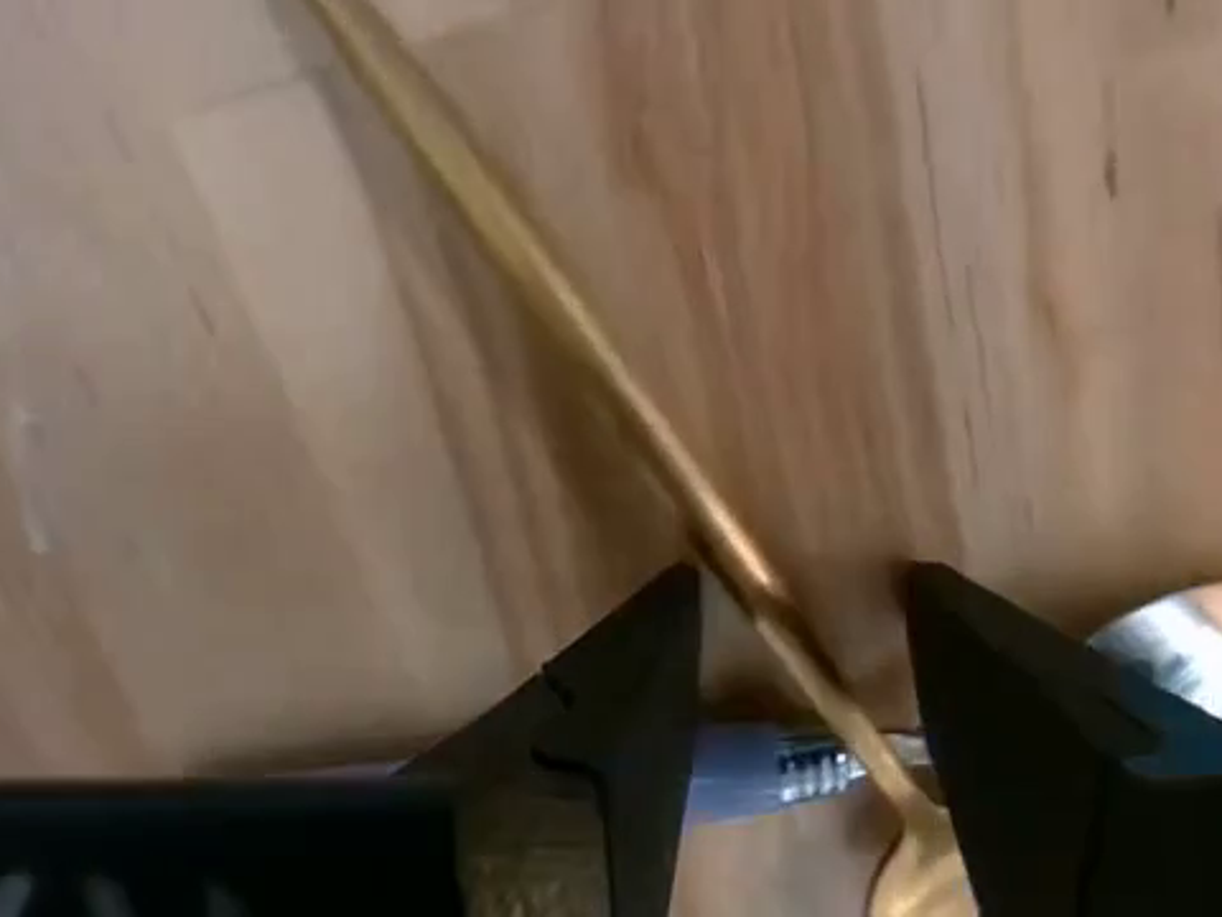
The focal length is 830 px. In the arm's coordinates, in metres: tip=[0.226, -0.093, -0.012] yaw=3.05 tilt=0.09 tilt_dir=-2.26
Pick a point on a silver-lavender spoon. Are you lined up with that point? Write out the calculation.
Silver-lavender spoon: at (1202, 640)
Spot straight below the gripper: (809, 601)
Error right in the image: about 0.056 m
Error up in the image: about -0.007 m
Image right, in the arm's axes = (cos(yaw), sin(yaw)) = (cos(3.05), sin(3.05)) = (-0.996, 0.091)
Image up, in the arm's axes = (-sin(yaw), cos(yaw)) = (-0.091, -0.996)
Move = error right * image right + error up * image up = 0.056 * (-0.996, 0.091) + (-0.007) * (-0.091, -0.996) = (-0.055, 0.012) m
Goal = tip + move = (0.226, -0.093) + (-0.055, 0.012) = (0.171, -0.081) m
Length of the move = sqrt((-0.055)^2 + 0.012^2) = 0.056 m
Lined up (within 0.02 m)? 0.056 >= 0.02, so no
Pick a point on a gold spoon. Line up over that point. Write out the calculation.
Gold spoon: at (566, 334)
Spot straight below the gripper: (809, 601)
Error right in the image: about -0.029 m
Error up in the image: about 0.035 m
Image right, in the arm's axes = (cos(yaw), sin(yaw)) = (cos(3.05), sin(3.05)) = (-0.996, 0.091)
Image up, in the arm's axes = (-sin(yaw), cos(yaw)) = (-0.091, -0.996)
Move = error right * image right + error up * image up = -0.029 * (-0.996, 0.091) + 0.035 * (-0.091, -0.996) = (0.026, -0.037) m
Goal = tip + move = (0.226, -0.093) + (0.026, -0.037) = (0.252, -0.130) m
Length of the move = sqrt(0.026^2 + (-0.037)^2) = 0.045 m
Lined up to begin with (within 0.02 m)? 0.045 >= 0.02, so no
